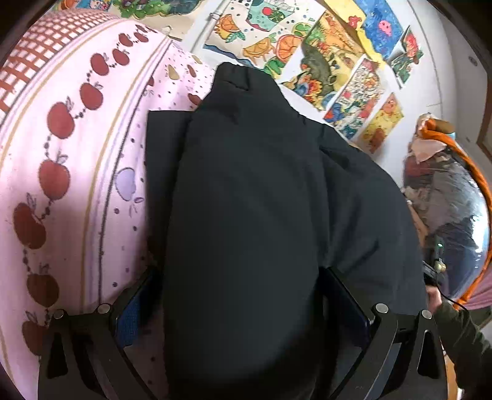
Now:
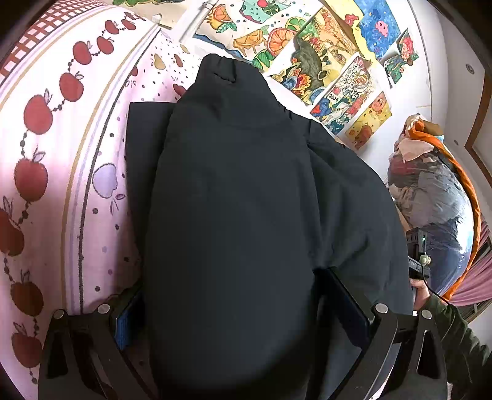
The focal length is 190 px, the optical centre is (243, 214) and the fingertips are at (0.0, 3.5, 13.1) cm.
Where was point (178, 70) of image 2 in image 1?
[192, 80]
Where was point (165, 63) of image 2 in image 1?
[179, 73]
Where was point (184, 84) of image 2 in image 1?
[199, 93]
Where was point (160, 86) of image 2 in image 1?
[176, 96]
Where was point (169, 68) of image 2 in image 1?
[183, 78]
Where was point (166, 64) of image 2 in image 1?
[180, 74]
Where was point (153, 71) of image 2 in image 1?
[168, 82]
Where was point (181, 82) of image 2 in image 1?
[195, 91]
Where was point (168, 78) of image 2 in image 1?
[183, 88]
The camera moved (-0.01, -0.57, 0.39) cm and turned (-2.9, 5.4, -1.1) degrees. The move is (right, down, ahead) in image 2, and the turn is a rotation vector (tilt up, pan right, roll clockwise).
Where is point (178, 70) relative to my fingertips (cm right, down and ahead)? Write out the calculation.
Match in image 1: (192, 80)
Lens distortion: too large to triangulate
Depth by eye ≈ 14.8 cm
Right of the camera ≈ -6.7 cm
Down from the camera ≈ -15.0 cm
Offset = (right, down, depth) - fingertips = (-6.7, -15.0, 14.8) - (0.0, 3.5, 13.1) = (-6.7, -18.5, 1.7) cm
Would closing now pinch that exact spot? no
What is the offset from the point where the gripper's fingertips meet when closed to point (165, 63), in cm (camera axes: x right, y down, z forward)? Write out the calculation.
Match in image 1: (179, 73)
Lens distortion: too large to triangulate
Depth by eye ≈ 12.7 cm
Right of the camera ≈ -7.5 cm
Down from the camera ≈ -14.5 cm
Offset = (right, down, depth) - fingertips = (-7.5, -14.5, 12.7) - (0.0, 3.5, 13.1) = (-7.5, -18.0, -0.4) cm
Would closing now pinch that exact spot? no
